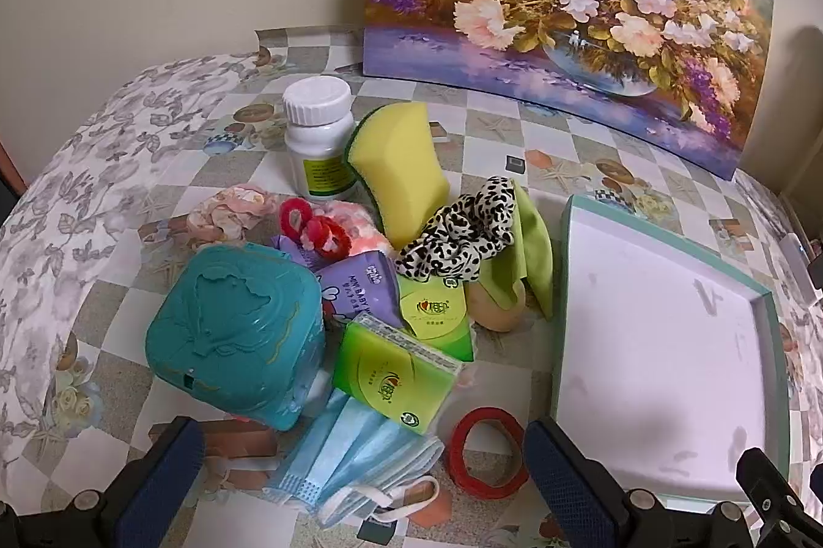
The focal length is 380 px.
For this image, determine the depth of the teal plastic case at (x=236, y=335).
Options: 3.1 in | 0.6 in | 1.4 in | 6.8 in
6.8 in
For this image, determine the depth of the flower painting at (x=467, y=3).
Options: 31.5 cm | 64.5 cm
31.5 cm
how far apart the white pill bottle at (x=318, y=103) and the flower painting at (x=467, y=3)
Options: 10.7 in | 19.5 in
10.7 in
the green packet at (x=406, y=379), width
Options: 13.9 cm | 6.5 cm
6.5 cm
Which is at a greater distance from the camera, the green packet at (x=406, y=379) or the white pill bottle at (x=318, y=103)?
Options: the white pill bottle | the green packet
the white pill bottle
